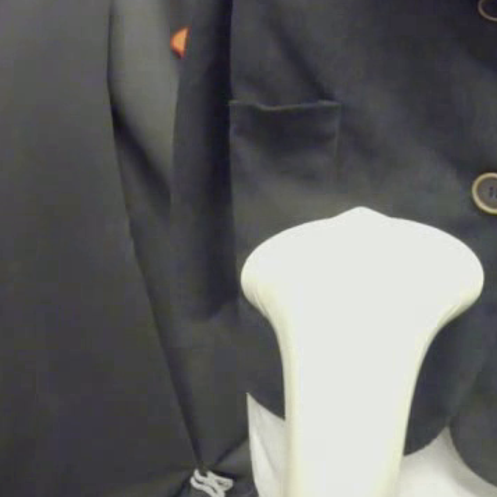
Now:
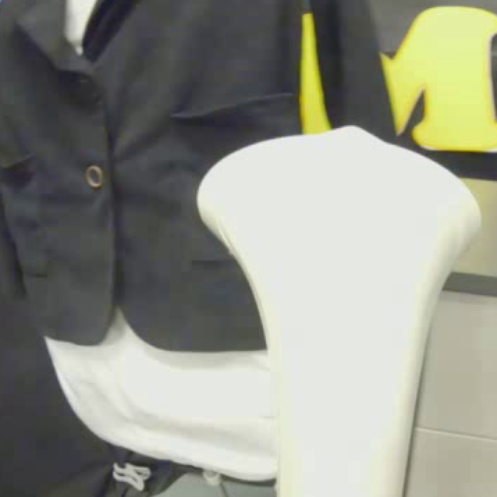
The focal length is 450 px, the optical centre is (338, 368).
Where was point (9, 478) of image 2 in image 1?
[74, 471]
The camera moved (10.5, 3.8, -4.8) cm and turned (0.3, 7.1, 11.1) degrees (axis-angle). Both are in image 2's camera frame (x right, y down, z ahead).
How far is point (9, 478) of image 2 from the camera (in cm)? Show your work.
Same point in image 1: (74, 471)
Lens distortion: too large to triangulate
Depth by eye ≈ 45.9 cm
